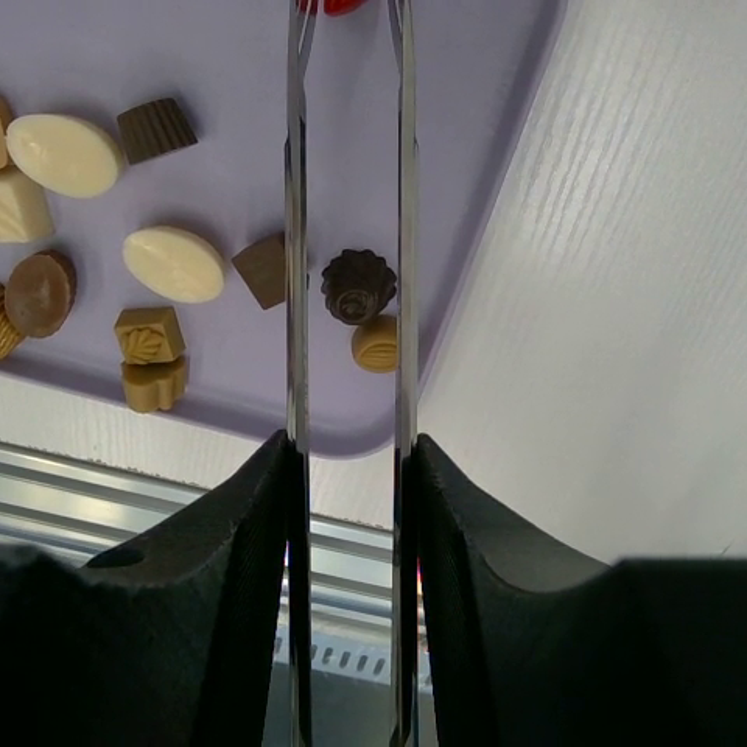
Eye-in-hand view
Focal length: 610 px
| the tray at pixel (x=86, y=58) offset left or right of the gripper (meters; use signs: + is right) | -0.093 |
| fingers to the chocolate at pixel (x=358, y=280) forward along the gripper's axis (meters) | 0.092 |
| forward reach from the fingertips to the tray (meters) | 0.132 |
